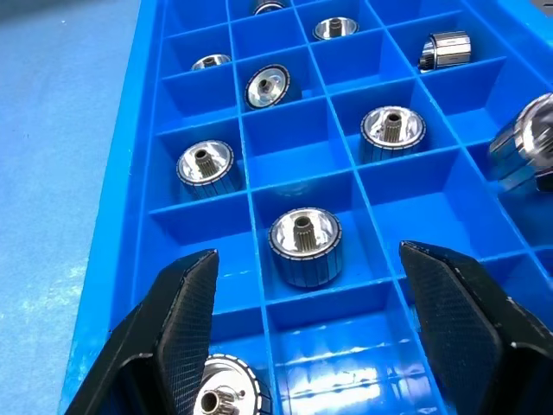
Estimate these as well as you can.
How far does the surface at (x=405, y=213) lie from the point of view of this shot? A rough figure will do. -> About 18 cm from the camera.
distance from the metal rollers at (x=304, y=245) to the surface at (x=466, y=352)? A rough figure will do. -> Roughly 9 cm.
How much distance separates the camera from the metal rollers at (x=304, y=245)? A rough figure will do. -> 15 cm or so.
